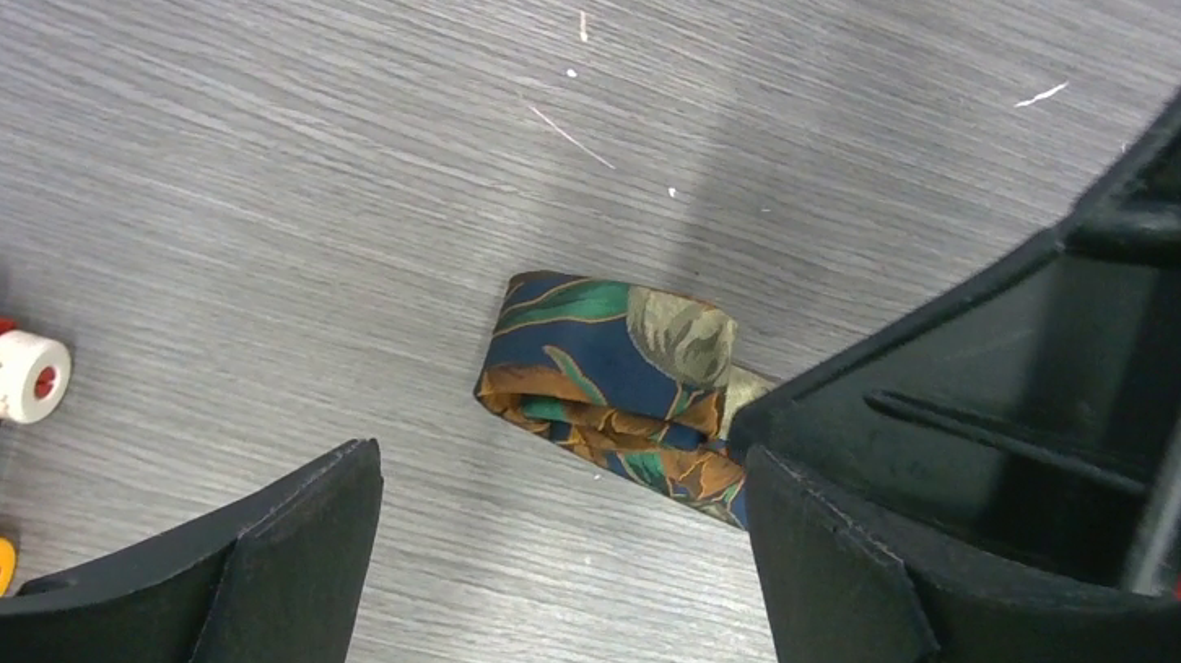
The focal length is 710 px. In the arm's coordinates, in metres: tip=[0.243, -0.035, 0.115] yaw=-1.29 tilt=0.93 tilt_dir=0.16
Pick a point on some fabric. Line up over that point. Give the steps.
Fabric: at (614, 377)
Going straight down, the gripper lands at: (517, 440)
Offset right in the image ~ 0.024 m
Offset up in the image ~ 0.020 m
Image right, in the arm's axes = (cos(yaw), sin(yaw)) = (cos(-1.29), sin(-1.29)) = (0.277, -0.961)
Image up, in the arm's axes = (-sin(yaw), cos(yaw)) = (0.961, 0.277)
Move = offset right * image right + offset up * image up = 0.024 * (0.277, -0.961) + 0.020 * (0.961, 0.277) = (0.026, -0.018) m
Goal = tip + move = (0.243, -0.035) + (0.026, -0.018) = (0.269, -0.053) m
Distance to move = sqrt(0.026**2 + (-0.018)**2) = 0.032 m
Lined up before moving (within 0.02 m)? 0.032 >= 0.02, so no
